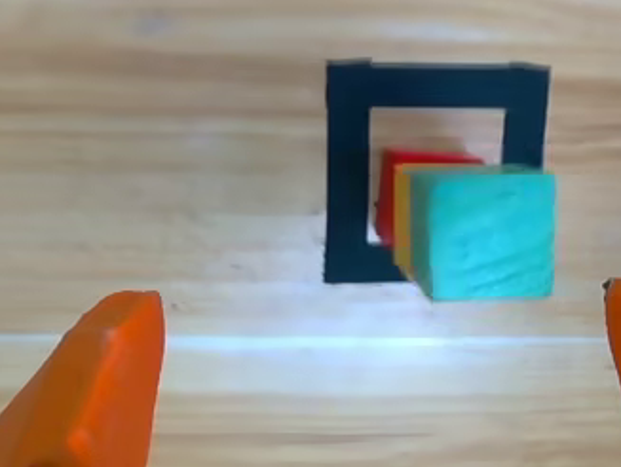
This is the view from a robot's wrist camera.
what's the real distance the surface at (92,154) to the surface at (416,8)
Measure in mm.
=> approx. 161 mm
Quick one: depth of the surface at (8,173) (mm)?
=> approx. 349 mm
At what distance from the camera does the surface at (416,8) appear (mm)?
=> approx. 338 mm
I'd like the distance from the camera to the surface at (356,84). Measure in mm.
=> approx. 344 mm
